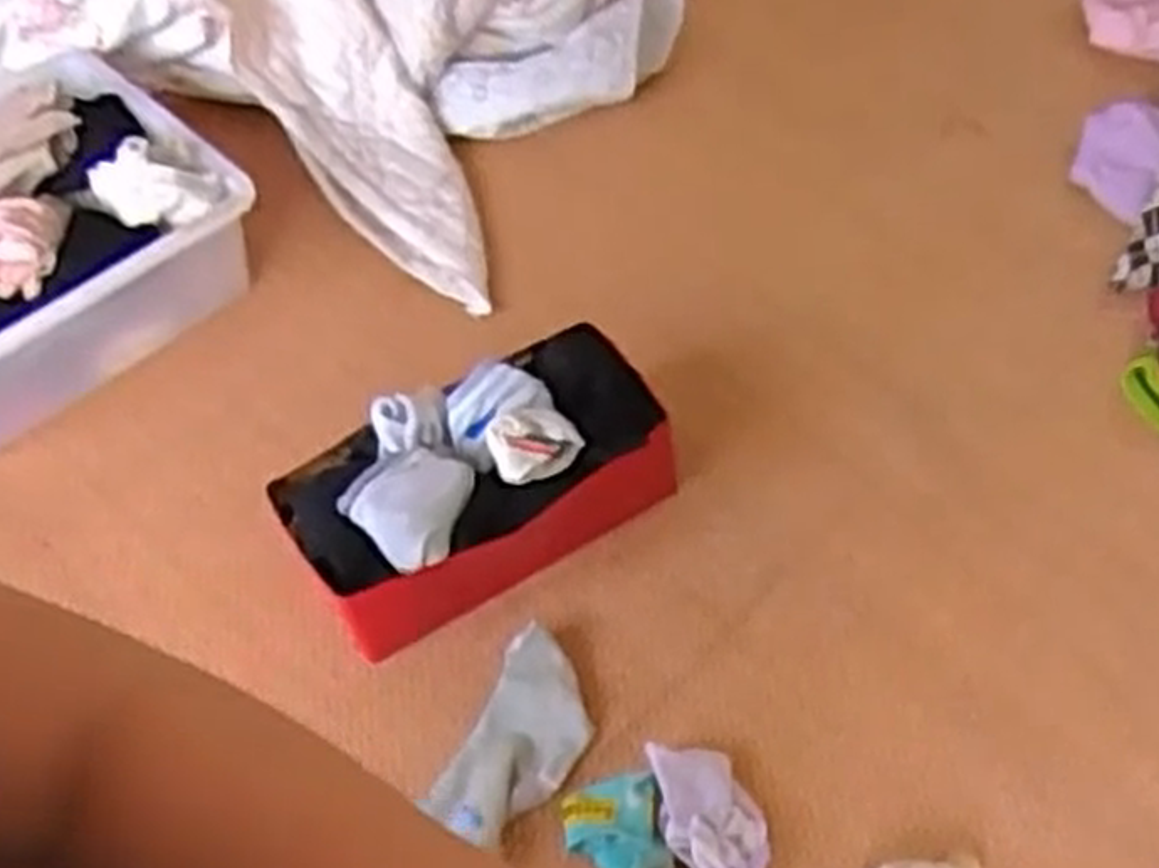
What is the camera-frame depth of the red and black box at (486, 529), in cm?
99.3
